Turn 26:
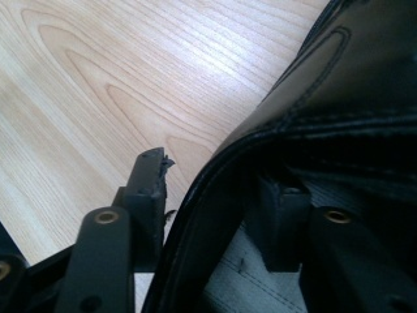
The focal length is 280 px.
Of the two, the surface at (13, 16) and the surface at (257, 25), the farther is the surface at (13, 16).
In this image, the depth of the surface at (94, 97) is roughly 188 mm.
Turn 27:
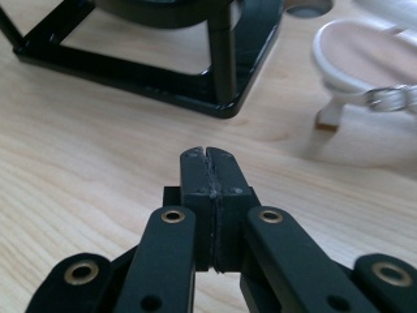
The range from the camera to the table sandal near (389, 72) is 157 mm.
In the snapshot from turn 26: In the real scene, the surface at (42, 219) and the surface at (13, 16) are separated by 173 mm, point to point.
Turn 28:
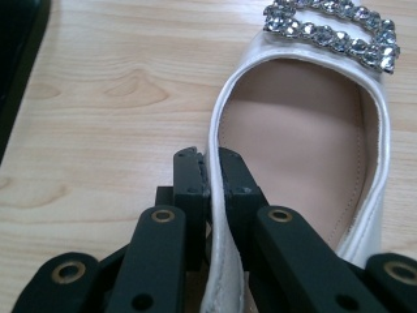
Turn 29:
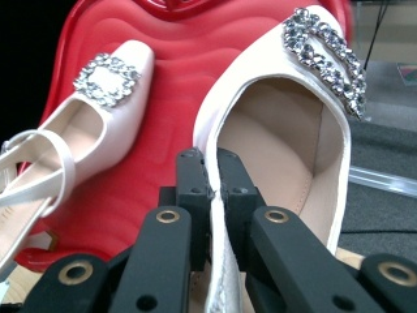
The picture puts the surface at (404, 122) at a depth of 1520 mm.
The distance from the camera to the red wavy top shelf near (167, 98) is 245 mm.
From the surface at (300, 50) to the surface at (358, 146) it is 1512 mm.
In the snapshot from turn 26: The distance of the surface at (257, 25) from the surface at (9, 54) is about 197 mm.
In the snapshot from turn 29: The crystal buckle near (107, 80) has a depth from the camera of 221 mm.
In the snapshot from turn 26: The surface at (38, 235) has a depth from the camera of 183 mm.
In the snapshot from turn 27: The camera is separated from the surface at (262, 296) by 69 mm.
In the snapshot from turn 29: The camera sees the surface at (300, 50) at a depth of 128 mm.
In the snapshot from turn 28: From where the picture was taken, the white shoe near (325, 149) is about 144 mm away.
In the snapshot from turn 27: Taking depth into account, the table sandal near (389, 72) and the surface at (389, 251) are 98 mm apart.
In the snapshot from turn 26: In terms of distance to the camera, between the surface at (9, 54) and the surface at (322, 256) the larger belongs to the surface at (9, 54).
